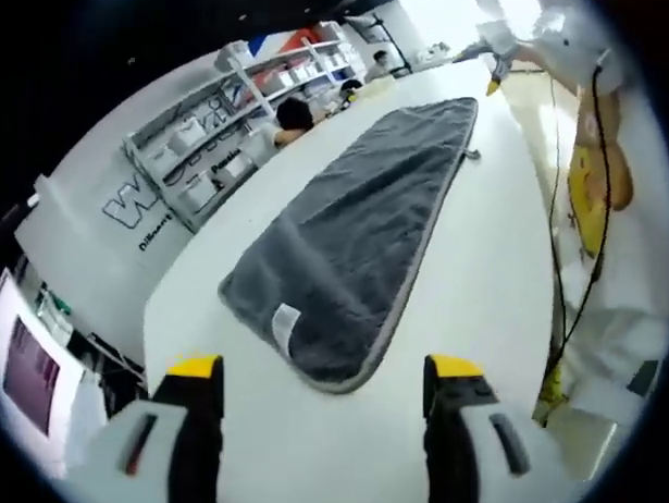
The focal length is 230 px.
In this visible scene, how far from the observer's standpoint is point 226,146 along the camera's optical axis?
7.804 ft

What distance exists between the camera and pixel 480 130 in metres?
0.33

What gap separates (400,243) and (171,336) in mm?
506

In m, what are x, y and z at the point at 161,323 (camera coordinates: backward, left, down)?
(-0.483, 0.483, 0.200)

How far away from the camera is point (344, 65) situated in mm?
3625

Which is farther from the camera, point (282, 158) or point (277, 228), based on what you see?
point (282, 158)

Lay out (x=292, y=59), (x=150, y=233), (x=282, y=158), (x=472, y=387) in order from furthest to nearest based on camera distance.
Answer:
(x=292, y=59), (x=150, y=233), (x=282, y=158), (x=472, y=387)

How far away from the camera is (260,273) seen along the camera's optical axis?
1.066 ft

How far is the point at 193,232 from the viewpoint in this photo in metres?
2.18

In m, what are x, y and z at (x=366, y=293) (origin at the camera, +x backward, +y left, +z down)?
(-0.207, -0.029, 0.038)

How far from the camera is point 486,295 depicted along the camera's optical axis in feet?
0.49

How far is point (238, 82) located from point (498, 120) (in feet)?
11.07

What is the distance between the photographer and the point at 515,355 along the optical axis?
0.350 ft

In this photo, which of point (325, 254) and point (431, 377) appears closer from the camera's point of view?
point (431, 377)

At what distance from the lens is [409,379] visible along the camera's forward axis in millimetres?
141

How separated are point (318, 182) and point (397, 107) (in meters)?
0.56

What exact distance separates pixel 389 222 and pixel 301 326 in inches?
5.97

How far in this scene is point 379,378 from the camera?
0.15 meters

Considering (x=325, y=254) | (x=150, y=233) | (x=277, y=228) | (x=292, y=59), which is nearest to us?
(x=325, y=254)

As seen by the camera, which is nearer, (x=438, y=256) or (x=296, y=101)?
(x=438, y=256)

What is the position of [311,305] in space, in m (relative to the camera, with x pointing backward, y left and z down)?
(-0.230, 0.023, 0.055)

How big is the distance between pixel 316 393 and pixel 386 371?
0.212 ft

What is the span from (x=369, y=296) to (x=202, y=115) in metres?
3.21
